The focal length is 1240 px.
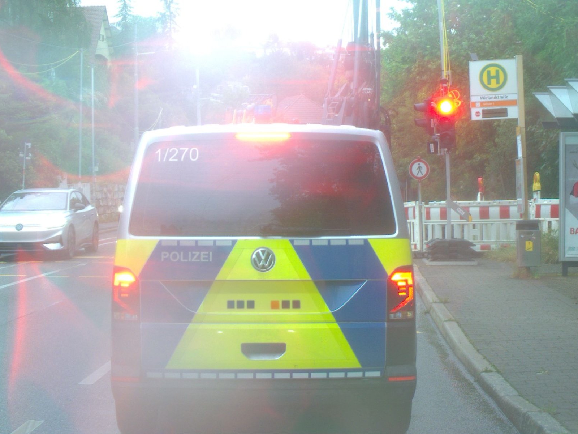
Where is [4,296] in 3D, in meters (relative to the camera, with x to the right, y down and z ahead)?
(-4.02, 1.11, 17.48)

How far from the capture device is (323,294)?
7043 mm

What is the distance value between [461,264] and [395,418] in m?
15.3

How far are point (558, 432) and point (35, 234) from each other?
19.9 meters

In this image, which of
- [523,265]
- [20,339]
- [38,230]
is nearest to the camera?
[20,339]

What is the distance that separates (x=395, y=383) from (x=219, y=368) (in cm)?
99

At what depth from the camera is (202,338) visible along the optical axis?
6.99 meters

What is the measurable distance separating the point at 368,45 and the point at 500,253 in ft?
112

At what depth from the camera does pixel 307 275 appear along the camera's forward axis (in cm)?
698

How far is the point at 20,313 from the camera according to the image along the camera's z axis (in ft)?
50.5

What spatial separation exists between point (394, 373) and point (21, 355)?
5.65m

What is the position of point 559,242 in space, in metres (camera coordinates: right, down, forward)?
(4.92, 0.45, 22.64)

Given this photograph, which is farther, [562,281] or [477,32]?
[477,32]

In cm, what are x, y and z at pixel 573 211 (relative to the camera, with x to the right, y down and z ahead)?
(432, -8, 1888)

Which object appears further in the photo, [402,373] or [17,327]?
[17,327]

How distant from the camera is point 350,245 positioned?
7003mm

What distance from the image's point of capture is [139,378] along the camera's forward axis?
6.98 metres

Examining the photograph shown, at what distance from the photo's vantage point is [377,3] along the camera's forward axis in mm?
57905

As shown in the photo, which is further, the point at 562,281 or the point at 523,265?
the point at 523,265

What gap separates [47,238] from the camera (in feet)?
84.9

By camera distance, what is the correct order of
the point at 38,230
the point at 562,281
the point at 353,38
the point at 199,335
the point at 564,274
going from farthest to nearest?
the point at 353,38 → the point at 38,230 → the point at 564,274 → the point at 562,281 → the point at 199,335

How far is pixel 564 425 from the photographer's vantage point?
767cm

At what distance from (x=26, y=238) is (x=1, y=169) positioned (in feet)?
56.7
